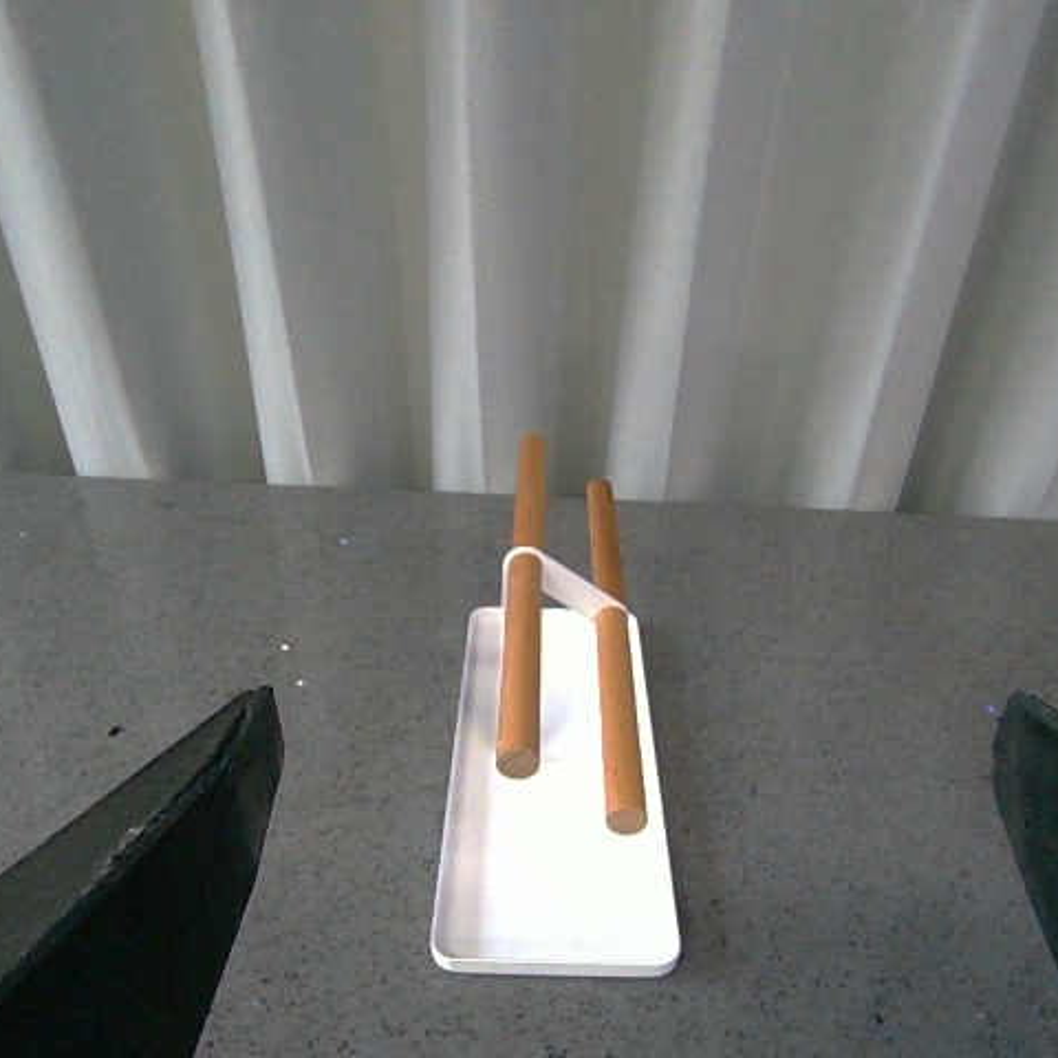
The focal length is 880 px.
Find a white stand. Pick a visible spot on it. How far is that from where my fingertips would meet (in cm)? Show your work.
Where the fingertips would meet: at (625, 728), depth: about 10.2 cm
White stand: at (545, 891), depth: about 39.8 cm
Ahead = object depth - fingertip depth = 39.8 - 10.2 = 29.6 cm
Right of the fingertips: about -1.0 cm
Down from the fingertips: about 13.7 cm
Distance = sqrt(ahead^2 + right^2 + down^2) = sqrt(29.6^2 + (-1.0)^2 + 13.7^2) = 32.6 cm
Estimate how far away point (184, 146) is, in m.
0.61
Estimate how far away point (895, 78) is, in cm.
56.0
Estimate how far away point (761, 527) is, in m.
0.70
